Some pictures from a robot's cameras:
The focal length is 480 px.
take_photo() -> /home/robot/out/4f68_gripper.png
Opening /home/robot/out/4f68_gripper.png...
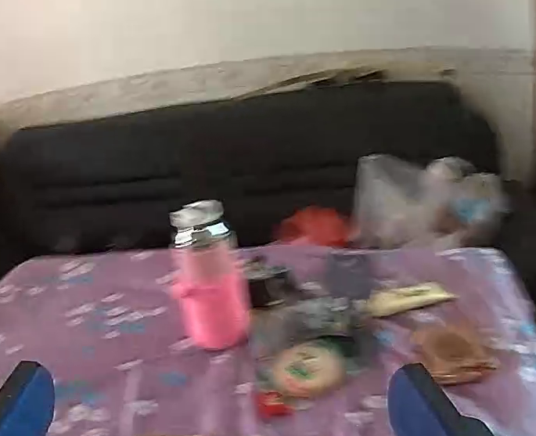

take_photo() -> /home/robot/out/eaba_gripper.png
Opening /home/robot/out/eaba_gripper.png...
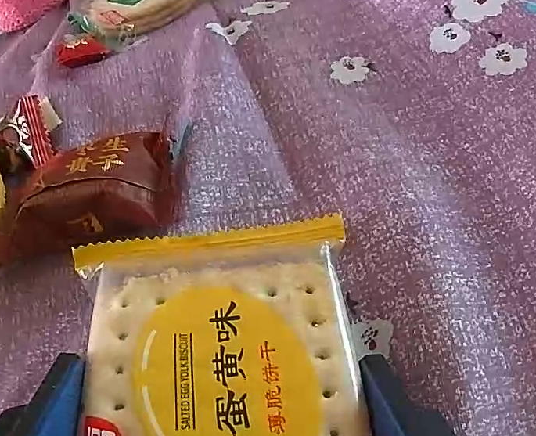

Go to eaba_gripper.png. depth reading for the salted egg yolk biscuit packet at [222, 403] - 10 cm.
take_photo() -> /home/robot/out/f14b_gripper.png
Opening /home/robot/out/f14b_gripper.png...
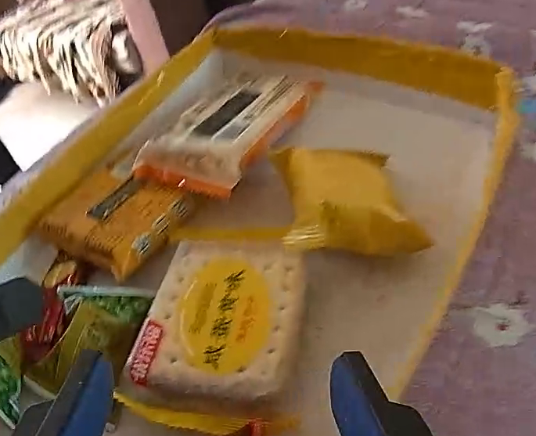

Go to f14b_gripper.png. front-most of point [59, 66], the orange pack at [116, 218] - The orange pack at [116, 218].
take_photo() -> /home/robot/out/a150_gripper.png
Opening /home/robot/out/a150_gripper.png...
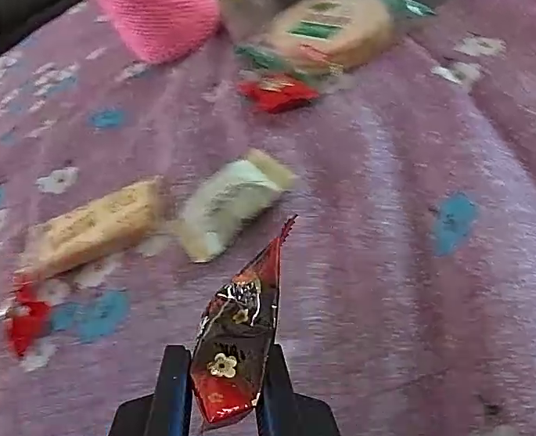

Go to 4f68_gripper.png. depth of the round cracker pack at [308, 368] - 53 cm.
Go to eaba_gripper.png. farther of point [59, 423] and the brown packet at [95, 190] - The brown packet at [95, 190].
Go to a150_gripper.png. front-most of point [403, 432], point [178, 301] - Point [403, 432].
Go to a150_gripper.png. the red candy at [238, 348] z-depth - 11 cm.
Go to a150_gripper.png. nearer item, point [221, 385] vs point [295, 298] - Point [221, 385].
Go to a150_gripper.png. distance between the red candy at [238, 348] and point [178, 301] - 10 cm.
